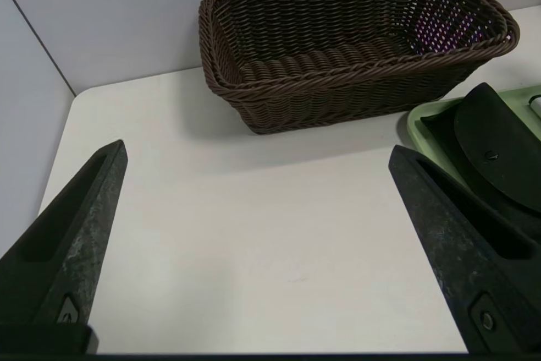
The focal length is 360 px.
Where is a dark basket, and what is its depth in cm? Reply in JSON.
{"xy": [341, 43], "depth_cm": 48.9}
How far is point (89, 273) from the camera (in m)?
0.084
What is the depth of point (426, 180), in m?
0.096
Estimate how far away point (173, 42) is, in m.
0.501
